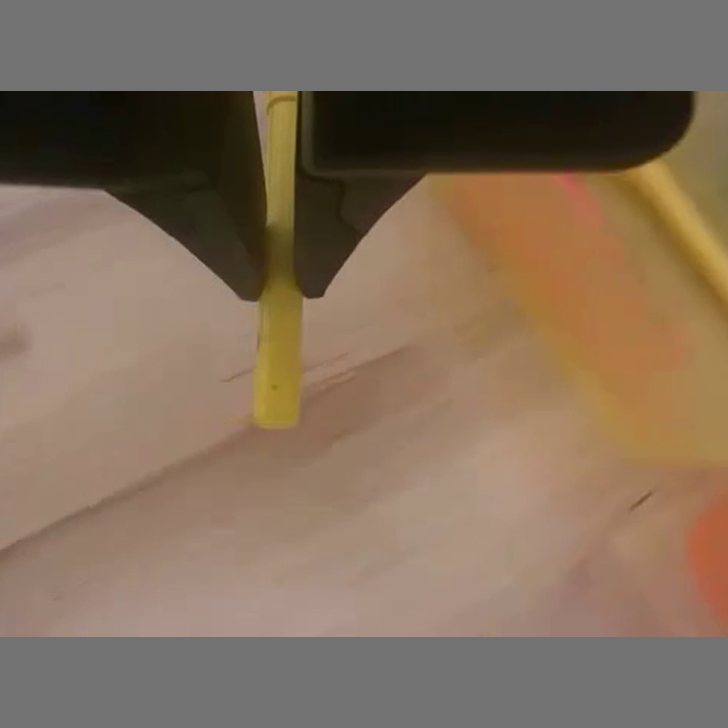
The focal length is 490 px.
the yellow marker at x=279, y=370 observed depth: 9.9 centimeters
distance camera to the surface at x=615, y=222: 21.2 centimeters
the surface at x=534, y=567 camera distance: 16.7 centimeters
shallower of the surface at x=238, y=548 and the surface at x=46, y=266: The surface at x=238, y=548
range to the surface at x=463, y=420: 18.3 centimeters
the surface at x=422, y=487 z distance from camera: 17.5 centimeters
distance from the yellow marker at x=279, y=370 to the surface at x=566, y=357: 13.2 centimeters
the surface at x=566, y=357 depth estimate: 19.2 centimeters
